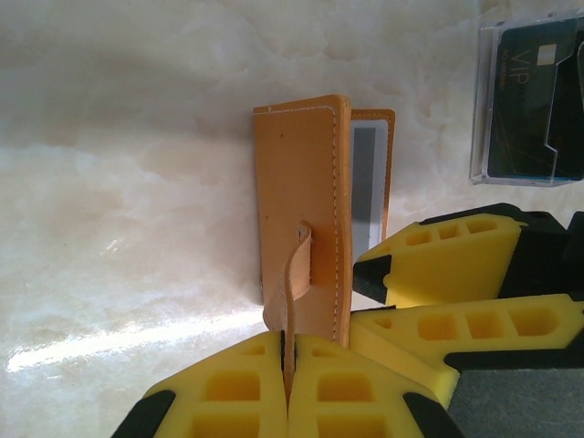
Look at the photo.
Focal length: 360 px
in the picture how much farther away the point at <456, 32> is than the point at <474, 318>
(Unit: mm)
121 mm
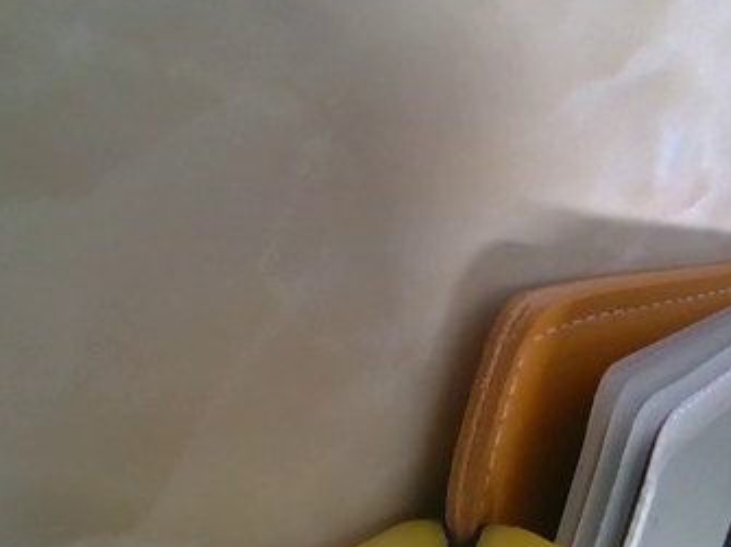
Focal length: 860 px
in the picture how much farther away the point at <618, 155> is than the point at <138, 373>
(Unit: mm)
27 mm
